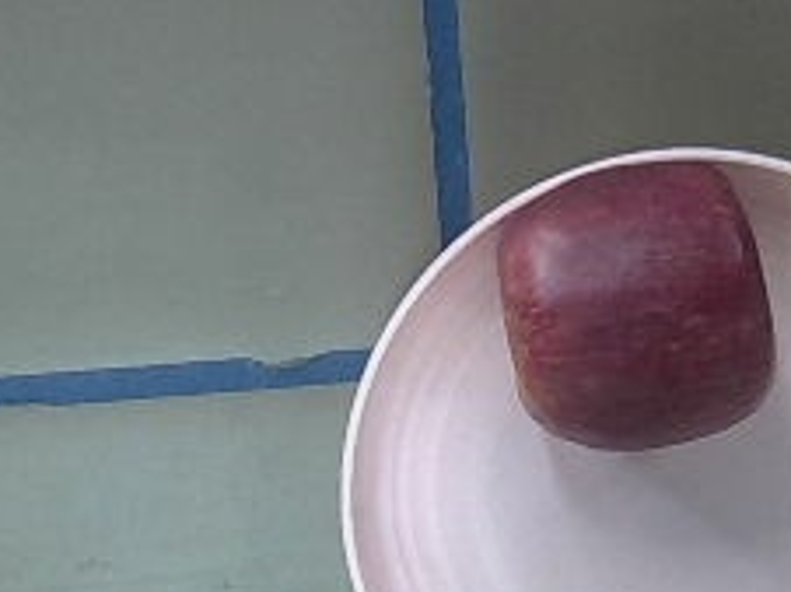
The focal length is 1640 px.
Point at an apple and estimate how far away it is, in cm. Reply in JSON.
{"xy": [638, 317], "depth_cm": 40.2}
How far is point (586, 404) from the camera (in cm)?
41.6
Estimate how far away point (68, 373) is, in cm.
48.4
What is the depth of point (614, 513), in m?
0.490
